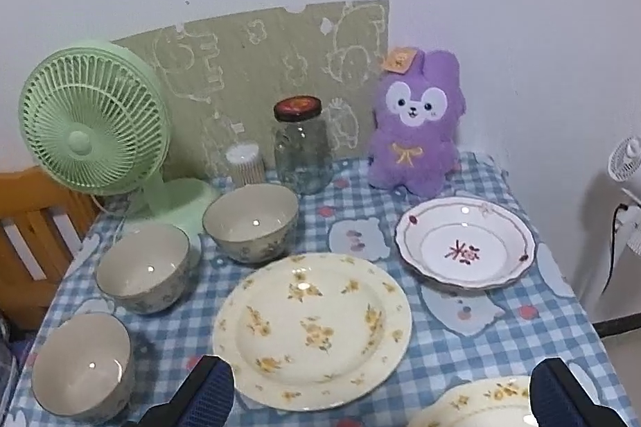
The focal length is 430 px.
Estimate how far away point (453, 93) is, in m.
0.596
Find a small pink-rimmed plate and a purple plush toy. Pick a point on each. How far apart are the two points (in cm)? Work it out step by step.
Small pink-rimmed plate: pixel (462, 242), depth ≈ 55.6 cm
Purple plush toy: pixel (420, 105), depth ≈ 59.2 cm
Offset across the image ≈ 20.6 cm
Depth offset = 59.2 - 55.6 = 3.6 cm
Distance = sqrt(offset across the image^2 + depth offset^2) = sqrt(20.6^2 + 3.6^2) = 20.9 cm
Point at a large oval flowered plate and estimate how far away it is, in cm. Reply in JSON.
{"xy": [312, 330], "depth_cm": 45.3}
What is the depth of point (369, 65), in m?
0.632
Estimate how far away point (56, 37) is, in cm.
48.1
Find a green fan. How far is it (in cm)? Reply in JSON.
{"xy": [93, 114], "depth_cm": 38.2}
